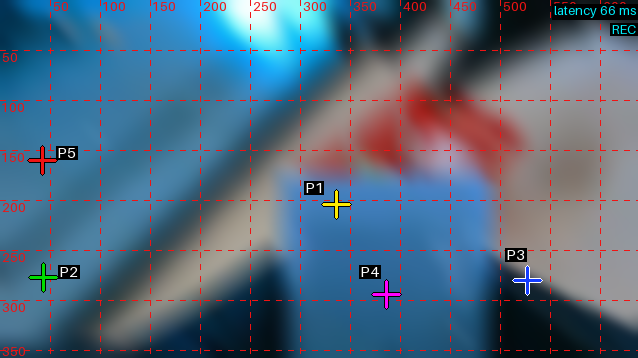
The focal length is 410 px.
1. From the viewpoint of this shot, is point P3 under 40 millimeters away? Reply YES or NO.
NO
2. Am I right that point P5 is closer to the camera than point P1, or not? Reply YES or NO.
NO
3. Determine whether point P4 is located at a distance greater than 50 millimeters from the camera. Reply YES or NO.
YES
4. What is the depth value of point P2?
1454 millimeters
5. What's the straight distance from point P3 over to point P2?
1733 millimeters
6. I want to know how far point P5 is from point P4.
2182 millimeters
